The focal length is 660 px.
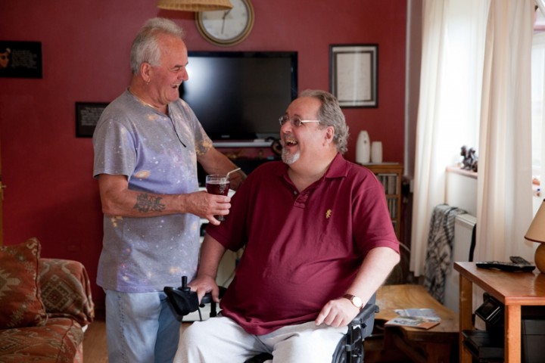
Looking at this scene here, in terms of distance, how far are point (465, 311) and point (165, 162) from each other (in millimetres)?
1453

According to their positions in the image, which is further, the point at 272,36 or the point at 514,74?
the point at 272,36

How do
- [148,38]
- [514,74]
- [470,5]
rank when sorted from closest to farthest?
1. [148,38]
2. [514,74]
3. [470,5]

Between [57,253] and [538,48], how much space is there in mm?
3632

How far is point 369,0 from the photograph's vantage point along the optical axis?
4.96 meters

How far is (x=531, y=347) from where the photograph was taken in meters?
2.35

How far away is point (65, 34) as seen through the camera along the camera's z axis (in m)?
4.88

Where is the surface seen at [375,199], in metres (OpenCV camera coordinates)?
(0.36, 0.06, 2.31)

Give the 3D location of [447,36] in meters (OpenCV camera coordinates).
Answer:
(1.08, -0.89, 4.09)

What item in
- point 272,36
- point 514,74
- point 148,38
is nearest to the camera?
point 148,38

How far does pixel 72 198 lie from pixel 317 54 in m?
2.13

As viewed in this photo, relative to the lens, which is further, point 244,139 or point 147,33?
point 244,139

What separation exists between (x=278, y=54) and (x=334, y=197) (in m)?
2.72

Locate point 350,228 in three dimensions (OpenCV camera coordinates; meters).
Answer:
(0.27, 0.16, 2.29)

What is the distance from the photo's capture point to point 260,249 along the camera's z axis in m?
2.36

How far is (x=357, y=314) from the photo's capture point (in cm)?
211

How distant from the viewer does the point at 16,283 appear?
9.59 feet

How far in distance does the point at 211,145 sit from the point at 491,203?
1.32 meters

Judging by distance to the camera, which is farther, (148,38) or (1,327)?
(1,327)

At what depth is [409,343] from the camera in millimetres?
3520

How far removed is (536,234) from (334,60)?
2.82 meters

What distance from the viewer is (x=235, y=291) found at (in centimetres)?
236

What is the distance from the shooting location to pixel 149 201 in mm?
2115
